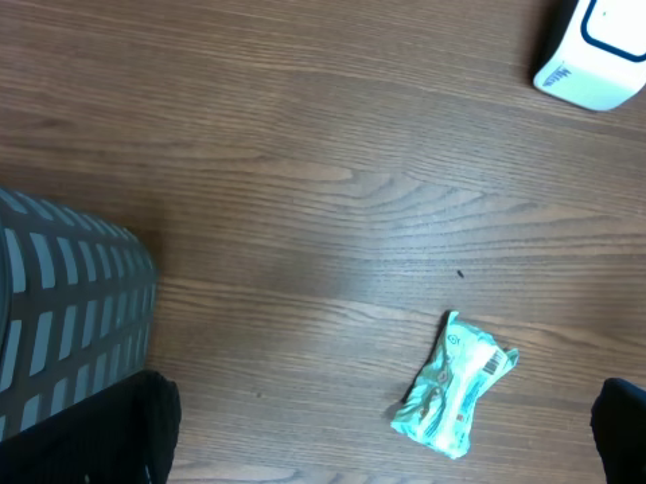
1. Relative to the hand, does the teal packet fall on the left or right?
Right
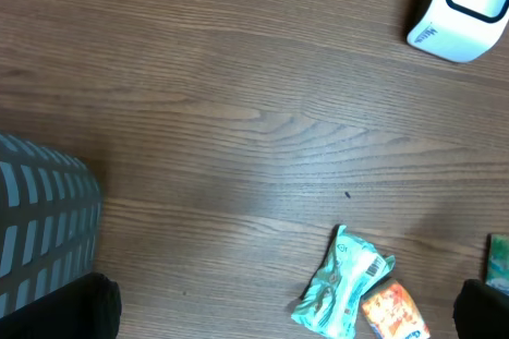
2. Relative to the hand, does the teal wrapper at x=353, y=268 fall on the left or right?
Right
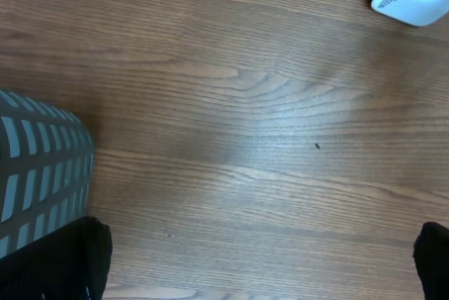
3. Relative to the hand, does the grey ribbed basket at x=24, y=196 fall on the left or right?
Left
